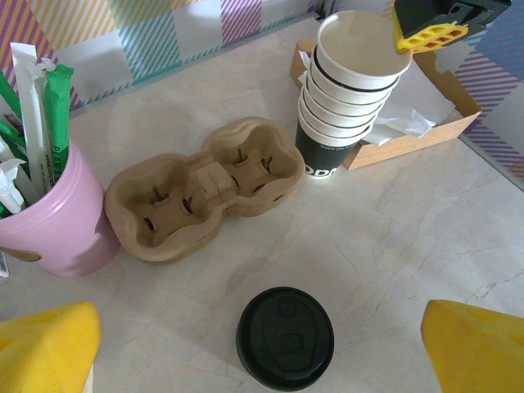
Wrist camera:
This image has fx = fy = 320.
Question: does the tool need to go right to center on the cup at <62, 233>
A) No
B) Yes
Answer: A

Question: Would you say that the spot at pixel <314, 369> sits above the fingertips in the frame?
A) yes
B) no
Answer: B

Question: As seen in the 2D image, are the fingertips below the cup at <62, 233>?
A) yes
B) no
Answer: A

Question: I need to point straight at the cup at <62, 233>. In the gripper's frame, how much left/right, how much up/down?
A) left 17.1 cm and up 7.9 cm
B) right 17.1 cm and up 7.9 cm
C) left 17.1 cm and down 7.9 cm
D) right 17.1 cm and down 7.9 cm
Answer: C

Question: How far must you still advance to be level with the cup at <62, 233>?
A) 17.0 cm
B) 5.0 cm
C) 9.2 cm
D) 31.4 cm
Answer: A

